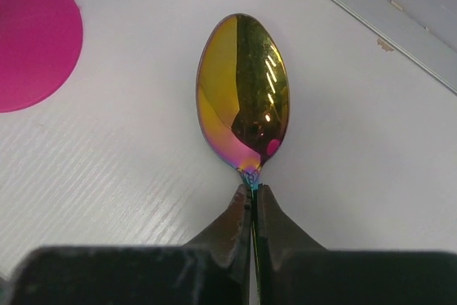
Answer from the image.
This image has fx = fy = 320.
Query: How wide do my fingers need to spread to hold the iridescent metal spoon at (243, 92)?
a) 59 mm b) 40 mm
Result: b
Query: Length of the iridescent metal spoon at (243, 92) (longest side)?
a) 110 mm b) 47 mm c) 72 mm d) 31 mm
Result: c
